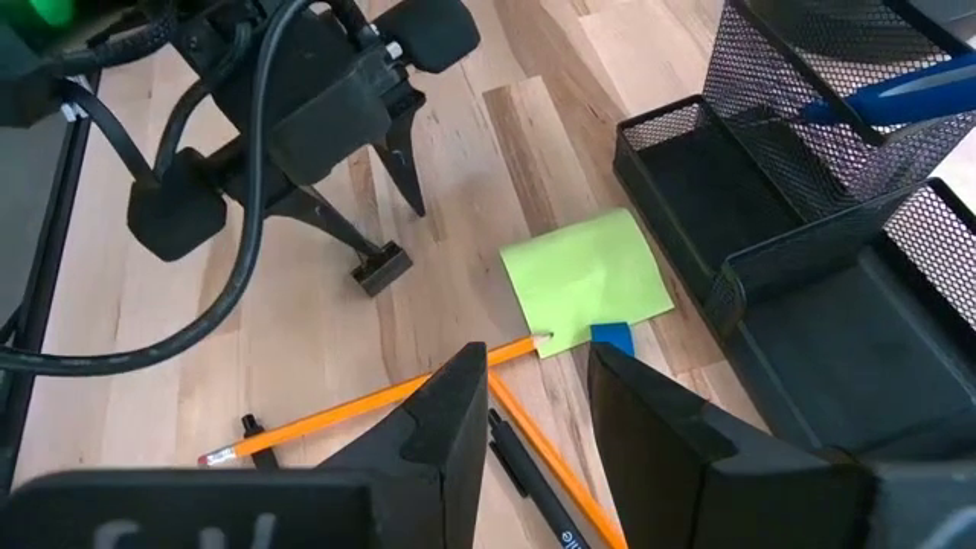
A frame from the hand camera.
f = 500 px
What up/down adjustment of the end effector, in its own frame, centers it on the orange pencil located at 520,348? 2.7 in down
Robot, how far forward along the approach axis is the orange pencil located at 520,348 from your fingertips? 5.1 in
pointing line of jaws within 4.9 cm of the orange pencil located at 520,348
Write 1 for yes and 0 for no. 0
